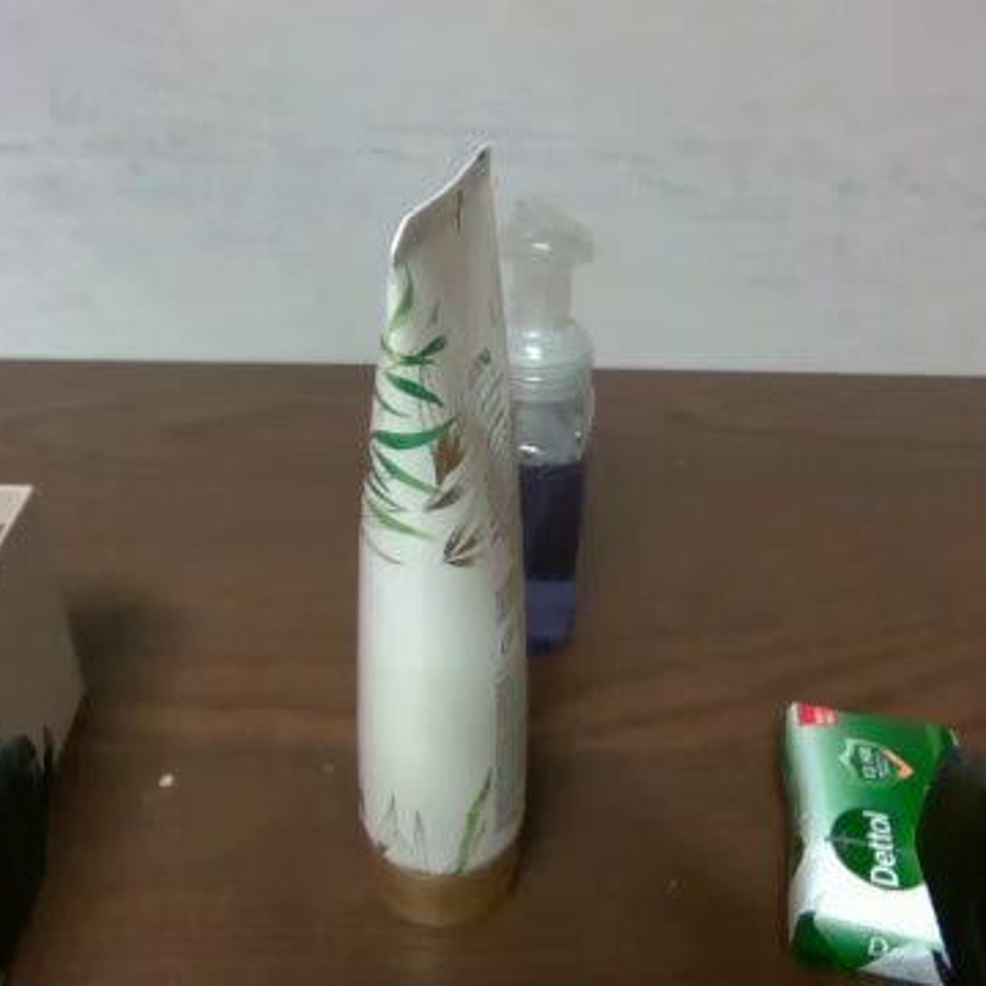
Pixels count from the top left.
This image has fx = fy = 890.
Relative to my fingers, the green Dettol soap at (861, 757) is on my right.
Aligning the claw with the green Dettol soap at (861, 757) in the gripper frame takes 12 cm to the right and 13 cm down.
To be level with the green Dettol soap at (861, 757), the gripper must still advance 16 cm.
